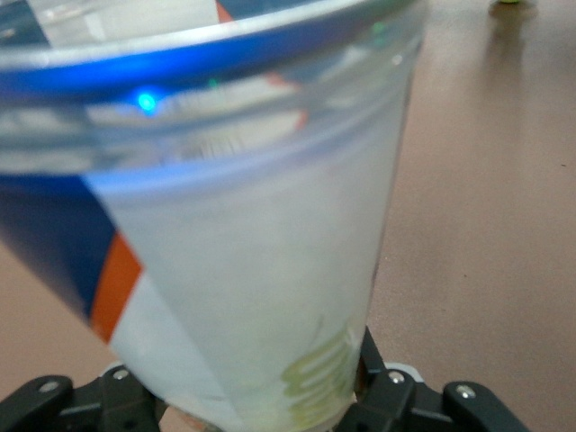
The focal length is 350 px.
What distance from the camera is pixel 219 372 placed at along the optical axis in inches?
2.68

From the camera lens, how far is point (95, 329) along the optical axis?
0.066 metres

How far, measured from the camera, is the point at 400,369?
12.3 centimetres

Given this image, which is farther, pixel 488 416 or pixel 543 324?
pixel 543 324

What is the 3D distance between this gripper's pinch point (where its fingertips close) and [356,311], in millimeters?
89

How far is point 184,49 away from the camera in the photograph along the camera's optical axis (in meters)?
0.119

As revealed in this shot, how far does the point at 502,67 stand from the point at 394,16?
15.2cm

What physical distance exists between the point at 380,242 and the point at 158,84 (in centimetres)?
21.0

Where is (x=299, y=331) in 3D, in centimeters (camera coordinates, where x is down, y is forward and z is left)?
(2.2, 6.9, -0.2)

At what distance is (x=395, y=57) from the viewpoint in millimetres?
370

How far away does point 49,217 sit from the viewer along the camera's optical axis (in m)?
0.079

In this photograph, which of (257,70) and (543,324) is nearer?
(257,70)

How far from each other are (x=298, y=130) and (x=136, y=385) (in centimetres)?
9.9

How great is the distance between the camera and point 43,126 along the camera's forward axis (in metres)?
0.088

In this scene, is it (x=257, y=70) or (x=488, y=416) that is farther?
(x=257, y=70)

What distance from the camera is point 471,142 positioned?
0.342 metres

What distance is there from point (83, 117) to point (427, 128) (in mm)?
346

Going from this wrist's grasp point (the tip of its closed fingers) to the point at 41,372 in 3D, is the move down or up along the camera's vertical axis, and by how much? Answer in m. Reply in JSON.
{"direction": "down", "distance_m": 0.039}

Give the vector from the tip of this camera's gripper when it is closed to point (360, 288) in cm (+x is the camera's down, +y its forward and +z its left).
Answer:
(-1.5, 7.7, -5.8)

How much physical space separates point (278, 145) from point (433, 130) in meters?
0.305

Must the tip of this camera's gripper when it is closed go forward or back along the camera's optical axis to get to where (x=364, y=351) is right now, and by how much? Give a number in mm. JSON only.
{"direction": "back", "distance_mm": 32}

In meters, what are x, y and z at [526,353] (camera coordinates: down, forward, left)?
(0.079, 0.204, -0.139)

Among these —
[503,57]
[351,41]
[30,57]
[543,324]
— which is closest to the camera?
[30,57]

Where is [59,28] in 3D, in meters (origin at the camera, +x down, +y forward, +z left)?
(-0.081, 0.146, 0.097)

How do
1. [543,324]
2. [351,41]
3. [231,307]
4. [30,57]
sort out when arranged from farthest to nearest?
[351,41] > [543,324] > [30,57] > [231,307]

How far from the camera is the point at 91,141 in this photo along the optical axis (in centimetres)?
8.7

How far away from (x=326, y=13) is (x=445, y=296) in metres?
0.208
